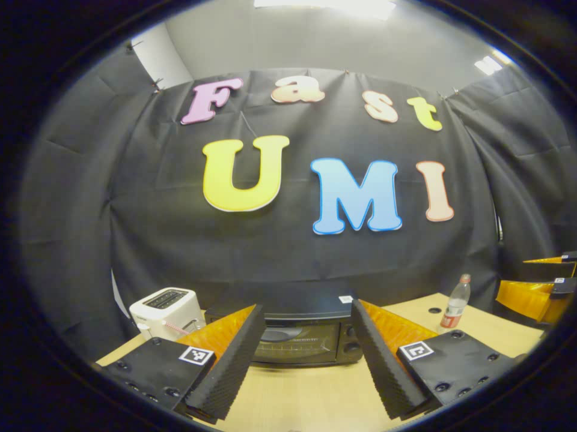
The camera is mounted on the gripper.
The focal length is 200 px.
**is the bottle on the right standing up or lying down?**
The bottle is standing upright.

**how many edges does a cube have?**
A cube has 12 edges.

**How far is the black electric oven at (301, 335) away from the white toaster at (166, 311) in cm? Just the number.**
33.7

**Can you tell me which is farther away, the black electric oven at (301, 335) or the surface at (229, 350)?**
black electric oven at (301, 335)

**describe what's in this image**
A fisheye view past two black and orange gripper fingers shows a light table with a white appliance, a black oven and a bottle, in front of a black curtain with colourful letters on it.

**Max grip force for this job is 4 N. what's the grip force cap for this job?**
4 N

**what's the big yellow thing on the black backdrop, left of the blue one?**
A letter U cutout

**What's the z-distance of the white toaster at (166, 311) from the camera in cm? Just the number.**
35.4

